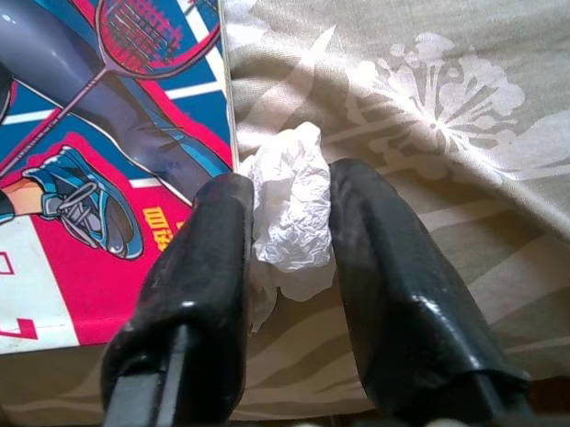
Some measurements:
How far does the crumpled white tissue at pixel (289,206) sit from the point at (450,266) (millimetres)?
About 48 mm.
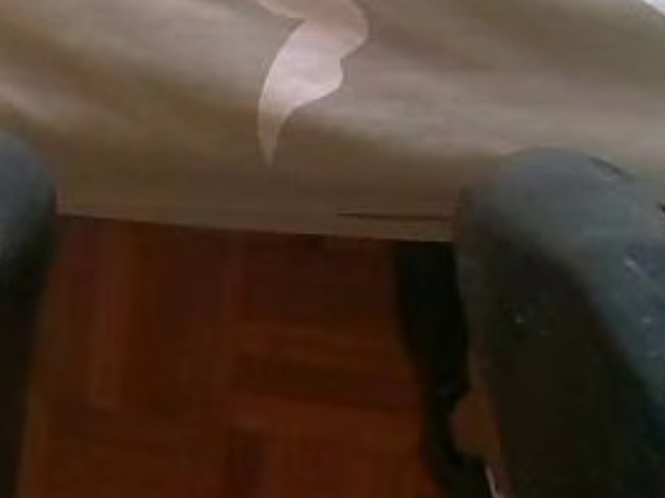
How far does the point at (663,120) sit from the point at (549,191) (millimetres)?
About 195 mm.
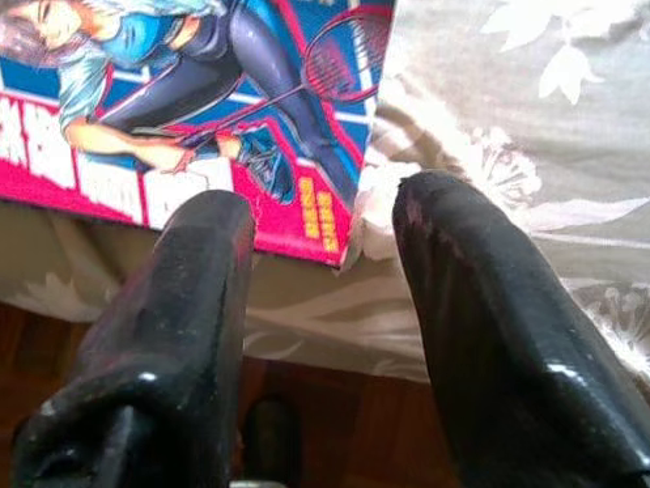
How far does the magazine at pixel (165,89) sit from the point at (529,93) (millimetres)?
About 182 mm.
